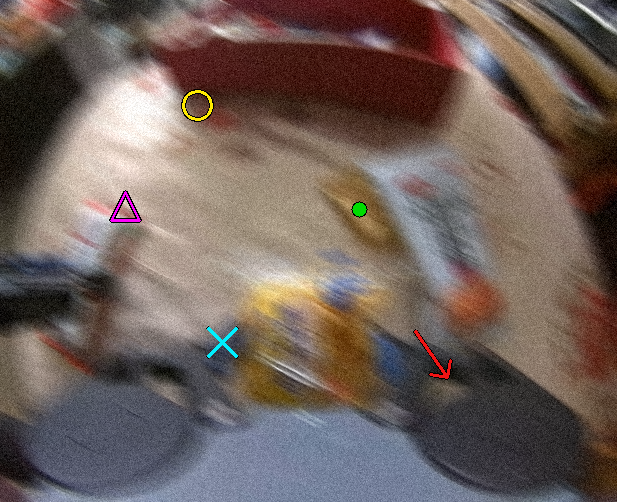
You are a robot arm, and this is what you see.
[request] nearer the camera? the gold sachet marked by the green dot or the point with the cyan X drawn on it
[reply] point with the cyan X drawn on it
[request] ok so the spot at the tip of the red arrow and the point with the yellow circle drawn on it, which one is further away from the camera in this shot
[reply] point with the yellow circle drawn on it
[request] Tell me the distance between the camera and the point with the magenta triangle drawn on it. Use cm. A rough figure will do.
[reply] 20
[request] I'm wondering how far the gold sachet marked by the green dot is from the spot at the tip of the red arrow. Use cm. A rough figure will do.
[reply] 13
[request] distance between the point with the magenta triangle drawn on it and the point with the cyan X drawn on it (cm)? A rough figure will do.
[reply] 17
